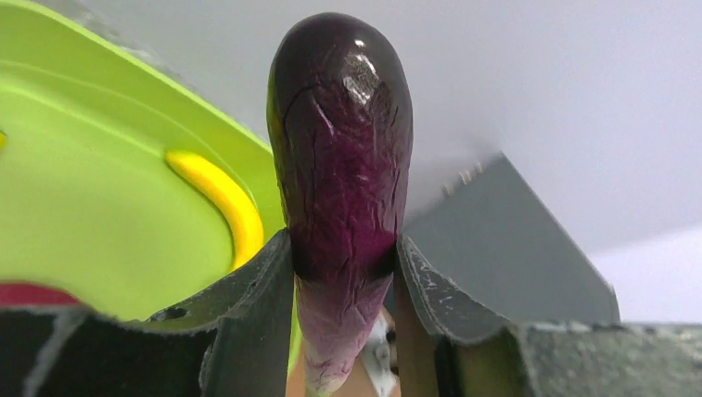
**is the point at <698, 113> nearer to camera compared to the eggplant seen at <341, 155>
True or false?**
False.

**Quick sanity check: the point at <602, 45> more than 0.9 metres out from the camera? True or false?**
False.

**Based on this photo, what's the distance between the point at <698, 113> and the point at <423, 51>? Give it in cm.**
It's about 44.1 centimetres.

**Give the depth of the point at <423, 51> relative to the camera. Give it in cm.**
49.7 centimetres from the camera.

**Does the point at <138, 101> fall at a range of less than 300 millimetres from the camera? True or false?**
False.

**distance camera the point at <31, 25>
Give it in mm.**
Roughly 334 millimetres from the viewpoint.

